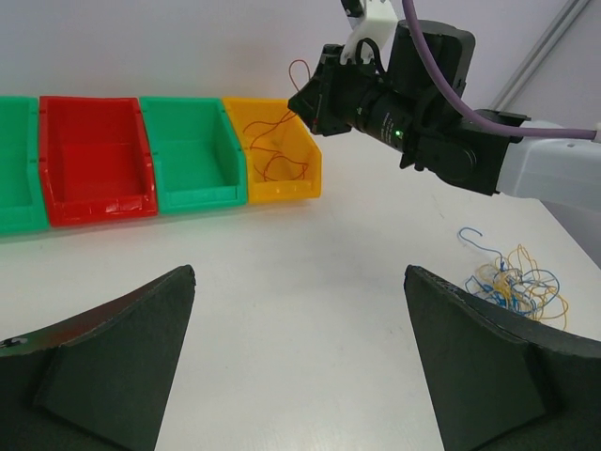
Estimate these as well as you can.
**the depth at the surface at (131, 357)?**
9.5 centimeters

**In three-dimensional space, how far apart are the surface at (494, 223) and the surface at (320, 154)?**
37.5 centimeters

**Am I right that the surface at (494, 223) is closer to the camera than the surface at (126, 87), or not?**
No

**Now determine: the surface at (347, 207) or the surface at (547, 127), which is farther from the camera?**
The surface at (347, 207)

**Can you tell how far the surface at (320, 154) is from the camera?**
56.1 centimeters

